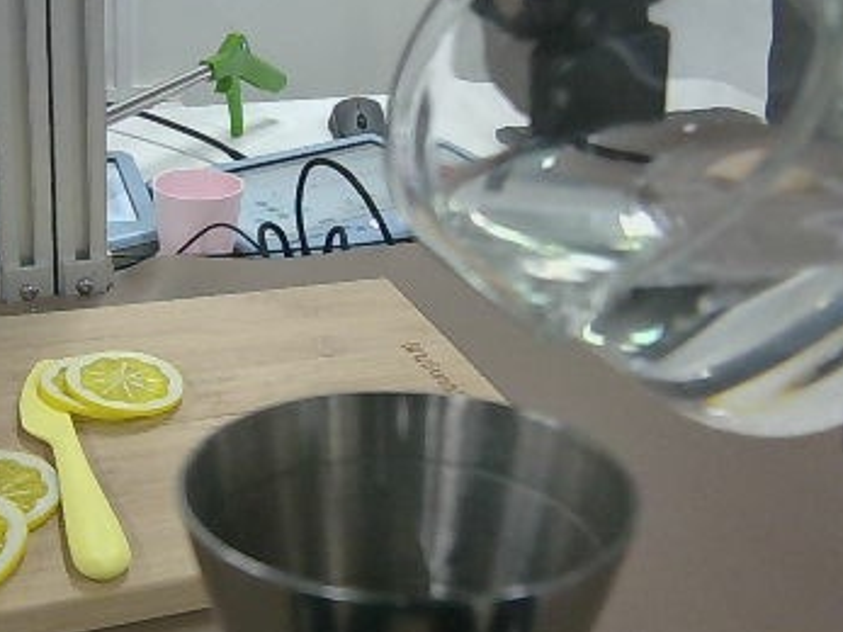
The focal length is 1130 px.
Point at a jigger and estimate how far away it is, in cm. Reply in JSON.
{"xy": [409, 553], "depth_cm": 14.1}
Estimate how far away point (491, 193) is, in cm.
15.1
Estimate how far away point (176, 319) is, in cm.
62.4
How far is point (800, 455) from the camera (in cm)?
56.9
